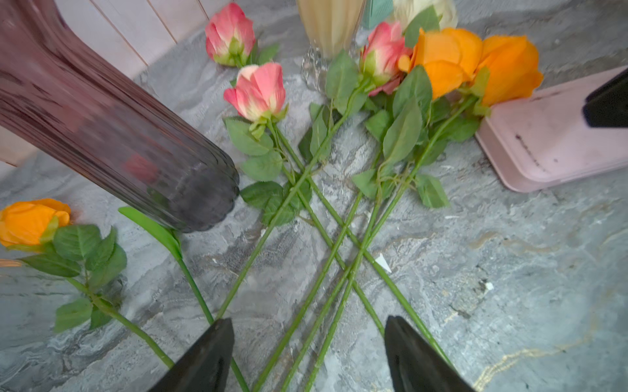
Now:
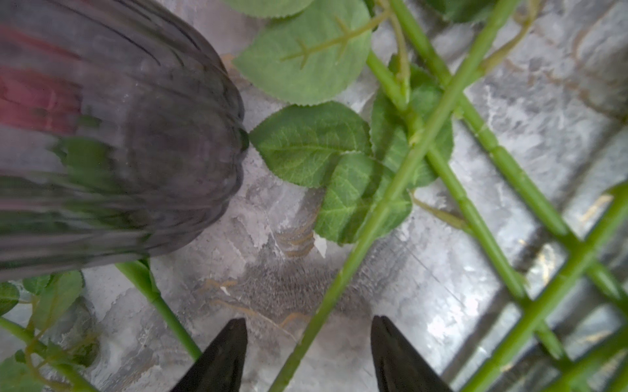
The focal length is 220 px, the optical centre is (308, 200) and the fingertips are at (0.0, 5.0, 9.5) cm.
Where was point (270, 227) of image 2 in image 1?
[242, 229]
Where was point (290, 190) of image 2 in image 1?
[253, 213]
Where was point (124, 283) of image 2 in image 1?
[155, 262]
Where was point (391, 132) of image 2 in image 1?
[290, 191]
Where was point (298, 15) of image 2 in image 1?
[262, 155]
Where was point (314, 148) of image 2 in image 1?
[264, 195]
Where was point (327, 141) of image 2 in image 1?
[269, 193]
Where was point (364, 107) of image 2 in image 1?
[284, 184]
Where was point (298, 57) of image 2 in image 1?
[261, 166]
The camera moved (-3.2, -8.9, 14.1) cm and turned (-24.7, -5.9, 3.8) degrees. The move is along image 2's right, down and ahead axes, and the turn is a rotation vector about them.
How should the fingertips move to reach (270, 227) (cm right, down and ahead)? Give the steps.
Match in image 1: (242, 229)
Lens distortion: small
Corrected for the turn = (242, 229) rotated by (24.7, 5.9, -3.8) degrees = (263, 136)
Shift in y = 136 − 227 = -91 px
Pixels from centre = 136 − 200 = -64 px
Depth = (focal length × move down − pixels from centre × move ahead) ÷ shift = (220 × (-8.9) − (-64) × 14.1) ÷ (-91) = (-1958 − (-902.4)) ÷ (-91) = -1055.6 ÷ (-91) = 11.6 cm
Right of the camera = (x − centre x) × depth ÷ focal length = (270 − 308) × 11.6 ÷ 220 = -2.0 cm
Down from the camera = (y − centre y) × depth ÷ focal length = (227 − 200) × 11.6 ÷ 220 = 1.4 cm
From the fingertips = (right, down, depth) − fingertips = (-2.0, 1.4, 11.6) − (0.0, 5.0, 9.5) = (-2.0, -3.6, 2.1) cm
Between the fingers? no
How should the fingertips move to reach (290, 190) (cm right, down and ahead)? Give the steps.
Match in image 1: (253, 213)
Lens distortion: small
Corrected for the turn = (253, 213) rotated by (24.7, 5.9, -3.8) degrees = (272, 118)
Shift in y = 118 − 190 = -72 px
Pixels from centre = 118 − 200 = -82 px
Depth = (focal length × move down − pixels from centre × move ahead) ÷ shift = (220 × (-8.9) − (-82) × 14.1) ÷ (-72) = (-1958 − (-1156.2)) ÷ (-72) = -801.8 ÷ (-72) = 11.1 cm
Right of the camera = (x − centre x) × depth ÷ focal length = (290 − 308) × 11.1 ÷ 220 = -0.9 cm
Down from the camera = (y − centre y) × depth ÷ focal length = (190 − 200) × 11.1 ÷ 220 = -0.5 cm
From the fingertips = (right, down, depth) − fingertips = (-0.9, -0.5, 11.1) − (0.0, 5.0, 9.5) = (-0.9, -5.5, 1.6) cm
Between the fingers? no
